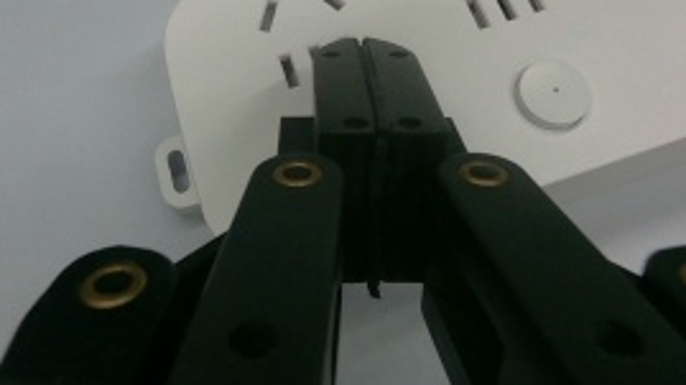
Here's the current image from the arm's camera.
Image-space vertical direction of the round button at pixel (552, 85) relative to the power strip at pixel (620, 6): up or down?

Down

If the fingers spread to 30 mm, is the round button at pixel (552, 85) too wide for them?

Nope

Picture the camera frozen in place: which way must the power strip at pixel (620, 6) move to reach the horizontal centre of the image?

Left

